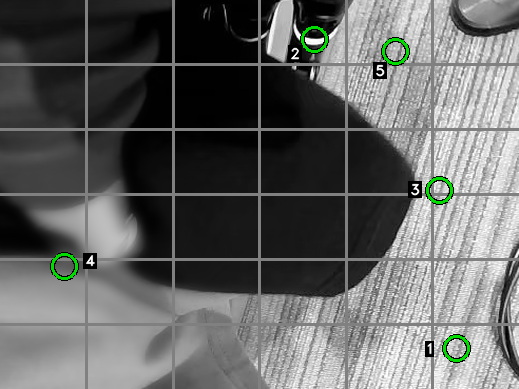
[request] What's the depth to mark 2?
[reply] 13.0 cm
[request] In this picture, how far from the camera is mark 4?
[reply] 9.8 cm
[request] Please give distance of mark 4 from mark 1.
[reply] 36.3 cm
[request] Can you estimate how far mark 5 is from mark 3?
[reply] 14.6 cm
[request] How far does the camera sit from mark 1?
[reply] 34.1 cm
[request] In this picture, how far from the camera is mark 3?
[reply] 34.9 cm
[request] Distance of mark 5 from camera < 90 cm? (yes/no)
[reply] yes
